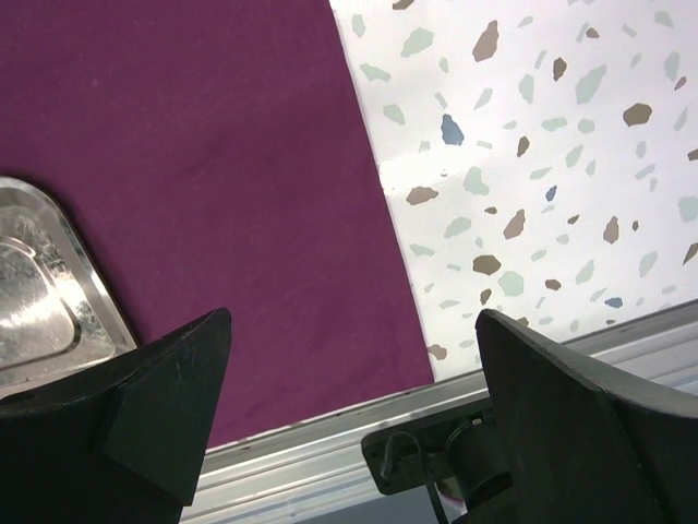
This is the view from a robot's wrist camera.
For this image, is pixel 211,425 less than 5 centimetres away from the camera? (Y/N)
N.

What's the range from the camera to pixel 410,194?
28.3 centimetres.

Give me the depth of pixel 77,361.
30.6 centimetres.

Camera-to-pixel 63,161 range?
25.0 centimetres.

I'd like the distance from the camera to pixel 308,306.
30.7 centimetres.

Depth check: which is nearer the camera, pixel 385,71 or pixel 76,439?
Pixel 76,439.

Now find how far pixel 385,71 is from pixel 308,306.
16.2 centimetres.

